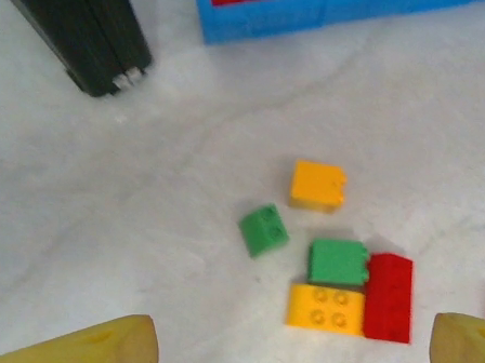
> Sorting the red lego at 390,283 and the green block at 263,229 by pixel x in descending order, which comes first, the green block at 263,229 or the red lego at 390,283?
the red lego
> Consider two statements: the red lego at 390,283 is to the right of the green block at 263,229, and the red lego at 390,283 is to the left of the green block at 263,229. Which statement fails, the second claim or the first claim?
the second claim
